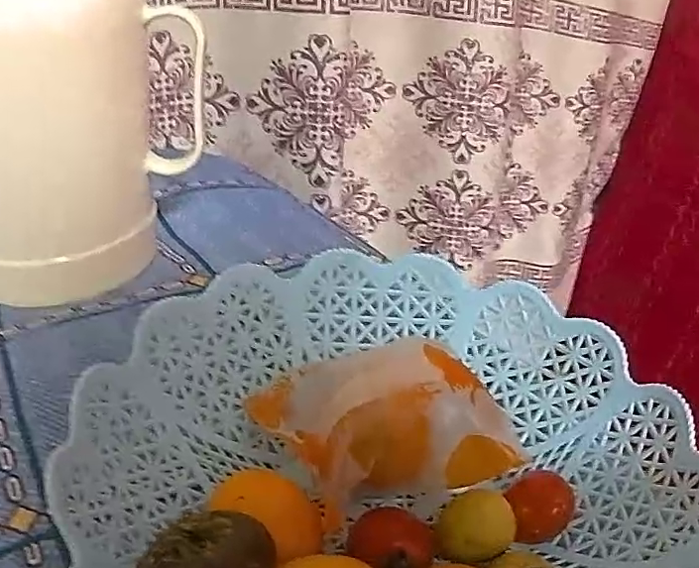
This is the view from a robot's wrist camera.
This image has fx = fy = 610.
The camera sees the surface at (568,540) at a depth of 19.8 centimetres.
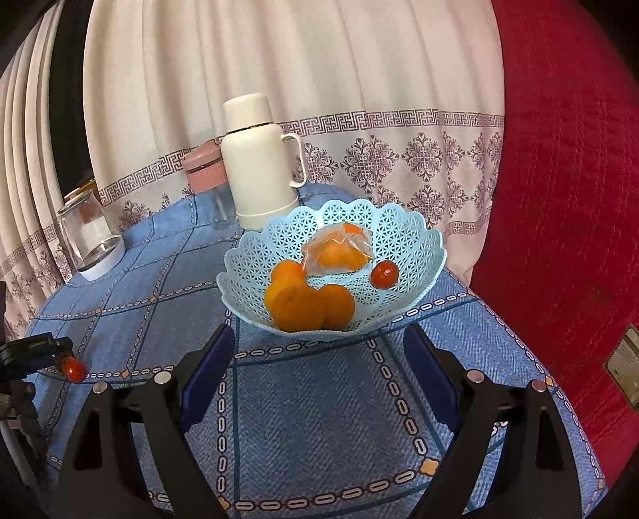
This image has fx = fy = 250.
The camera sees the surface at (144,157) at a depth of 50.6 centimetres.
